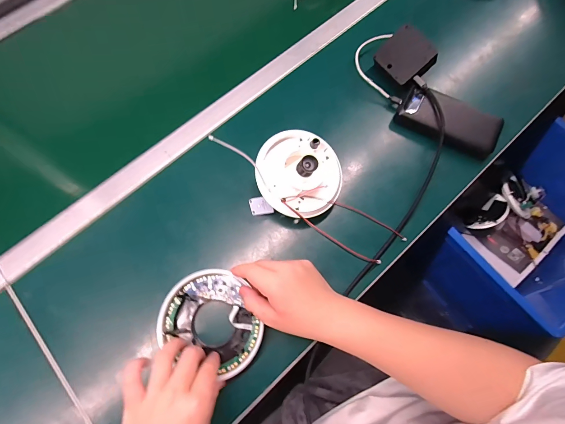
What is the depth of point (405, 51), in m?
0.485
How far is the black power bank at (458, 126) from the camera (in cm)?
47.4
